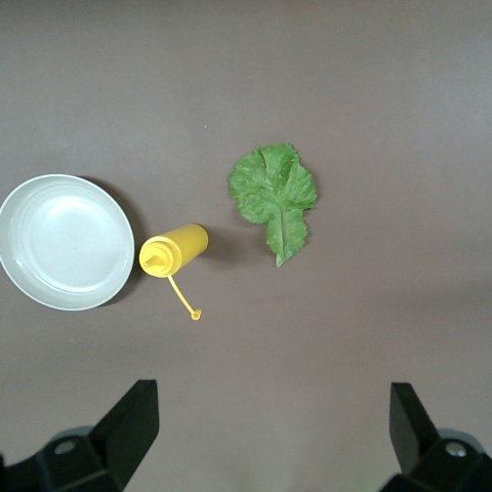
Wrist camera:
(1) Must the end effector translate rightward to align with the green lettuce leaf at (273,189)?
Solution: no
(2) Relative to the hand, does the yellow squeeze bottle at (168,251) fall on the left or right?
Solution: Looks like left.
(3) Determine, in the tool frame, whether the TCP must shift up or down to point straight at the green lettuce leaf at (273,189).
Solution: Shift up.
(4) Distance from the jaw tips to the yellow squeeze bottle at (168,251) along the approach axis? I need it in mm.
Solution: Approx. 292 mm.
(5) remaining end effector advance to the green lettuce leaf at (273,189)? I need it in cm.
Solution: 41.5 cm more.
